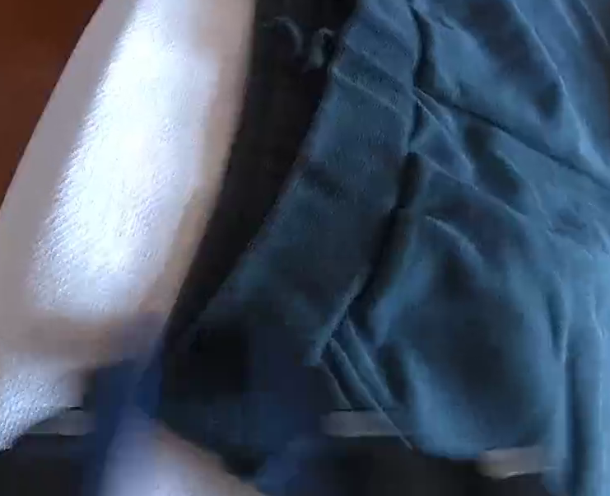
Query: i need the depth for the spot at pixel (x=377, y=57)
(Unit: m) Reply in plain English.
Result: 0.164 meters, roughly.
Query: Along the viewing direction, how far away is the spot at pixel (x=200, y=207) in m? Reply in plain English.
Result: The spot at pixel (x=200, y=207) sits about 0.148 meters away.
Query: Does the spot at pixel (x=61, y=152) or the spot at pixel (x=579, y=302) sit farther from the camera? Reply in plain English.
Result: The spot at pixel (x=579, y=302) is more distant.
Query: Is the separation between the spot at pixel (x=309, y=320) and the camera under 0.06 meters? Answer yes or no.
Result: No
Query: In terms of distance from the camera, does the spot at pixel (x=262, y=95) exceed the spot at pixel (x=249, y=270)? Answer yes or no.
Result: Yes
